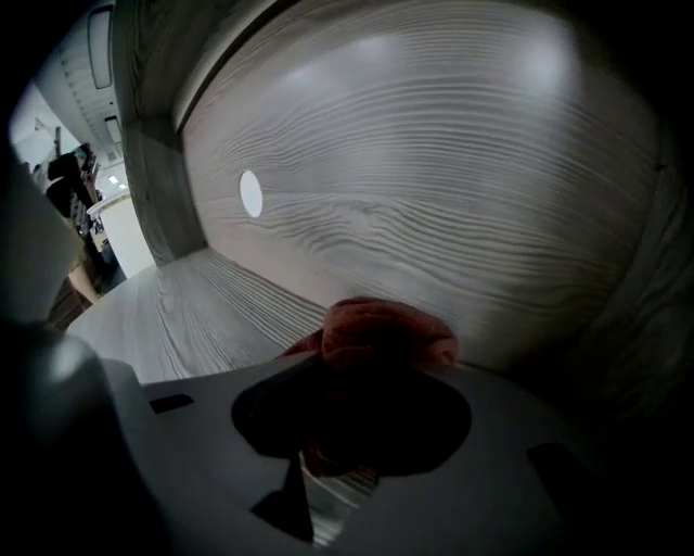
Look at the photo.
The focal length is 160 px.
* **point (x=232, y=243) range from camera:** 22.8 centimeters
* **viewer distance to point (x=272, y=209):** 14.4 centimeters
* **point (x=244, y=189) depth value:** 15.3 centimeters
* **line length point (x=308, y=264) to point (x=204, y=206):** 29.1 centimeters
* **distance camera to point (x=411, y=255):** 10.0 centimeters
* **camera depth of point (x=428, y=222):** 8.4 centimeters
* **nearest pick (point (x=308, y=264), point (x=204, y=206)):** point (x=308, y=264)
